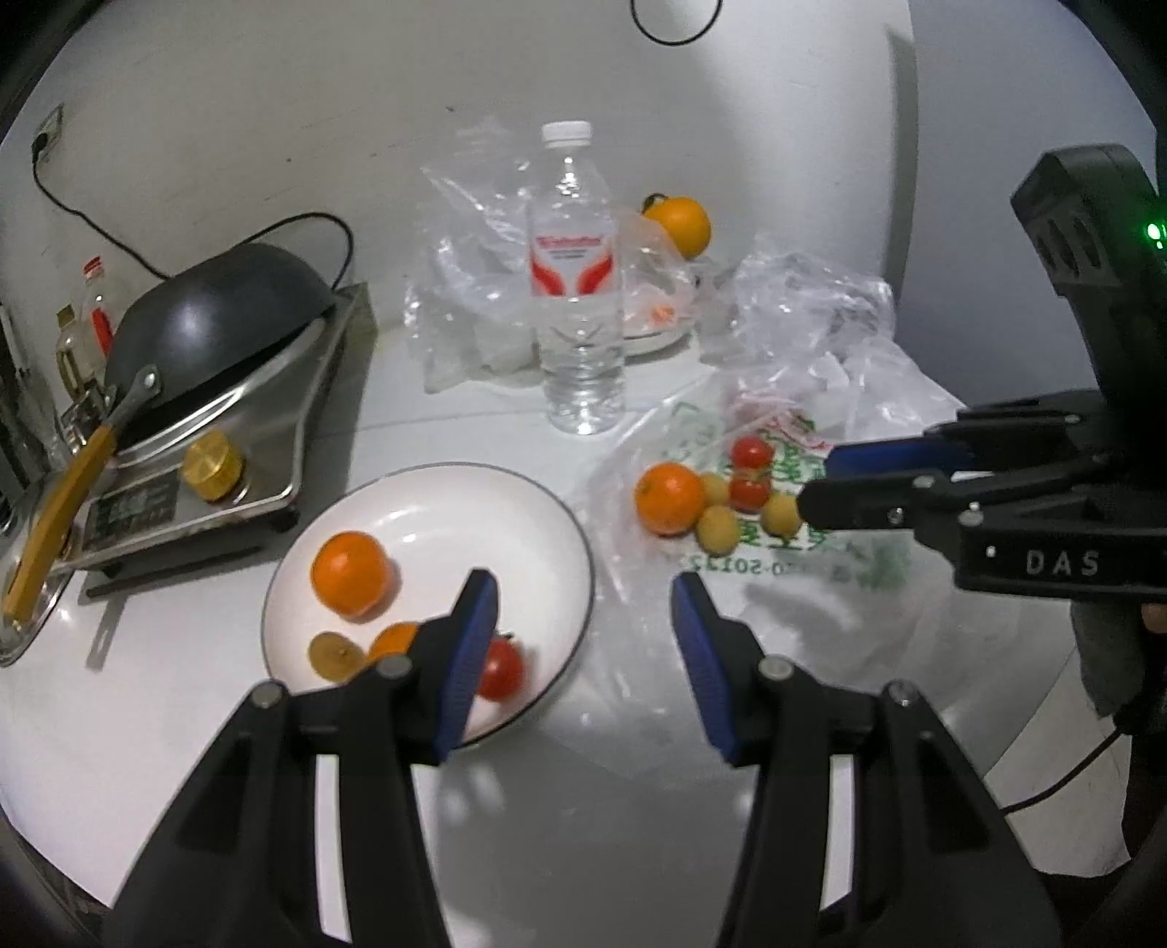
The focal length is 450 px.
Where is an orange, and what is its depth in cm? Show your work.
Location: (670, 495)
Opposite edges: (663, 463), (677, 534)
Size in pixels = √((677 - 663)² + (534 - 463)²) = 72 px
Real size ≈ 4.0 cm
Distance = focal length · real size / size in pixels = 450 · 4.0 / 72 = 25.0 cm
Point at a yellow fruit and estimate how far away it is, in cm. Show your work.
Location: (719, 531)
Opposite edges: (718, 506), (718, 555)
Size in pixels = 555 - 506 = 49 px
Real size ≈ 2.7 cm
Distance = focal length · real size / size in pixels = 450 · 2.7 / 49 = 24.8 cm
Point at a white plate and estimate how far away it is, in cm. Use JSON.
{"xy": [443, 521], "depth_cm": 25.9}
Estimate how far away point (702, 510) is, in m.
0.244
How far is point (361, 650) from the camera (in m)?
0.190
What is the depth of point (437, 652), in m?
0.083
